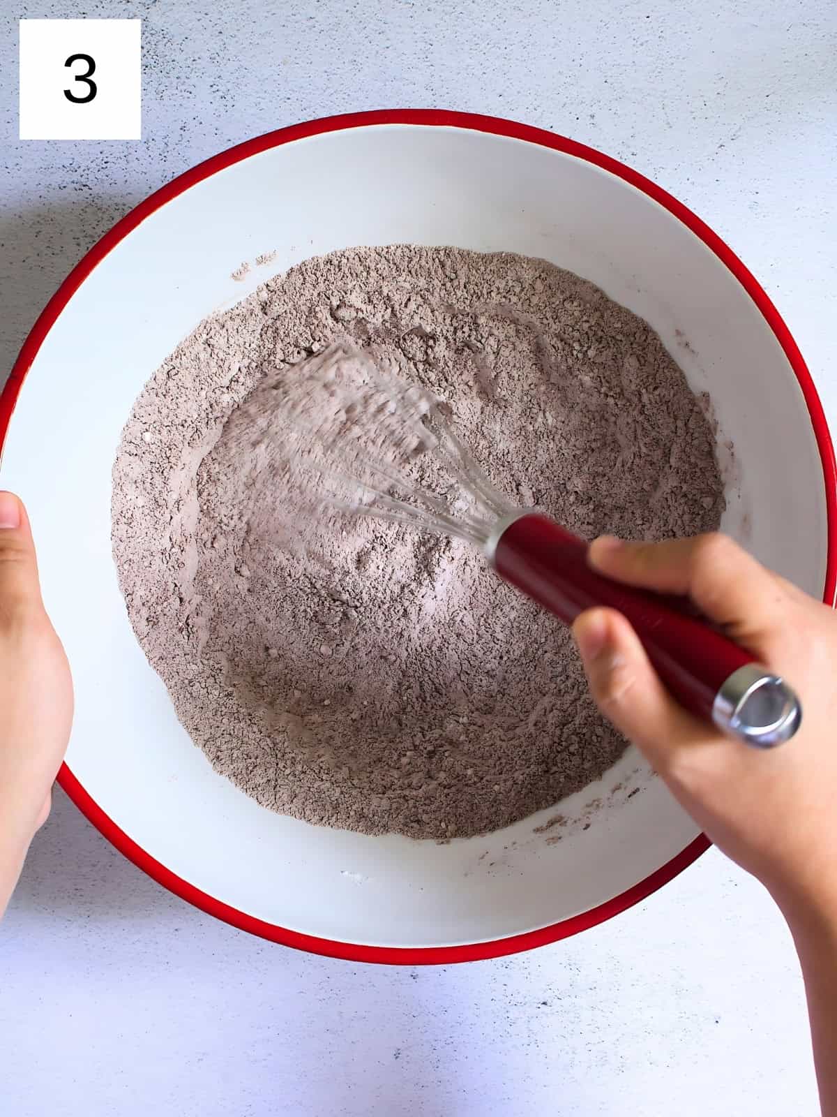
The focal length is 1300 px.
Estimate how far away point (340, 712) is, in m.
0.56
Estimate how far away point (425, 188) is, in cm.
53.2
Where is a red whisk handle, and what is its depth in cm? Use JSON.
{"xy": [656, 627], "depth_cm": 40.6}
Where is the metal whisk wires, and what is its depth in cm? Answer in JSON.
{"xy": [386, 447], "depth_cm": 55.3}
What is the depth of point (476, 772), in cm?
55.0
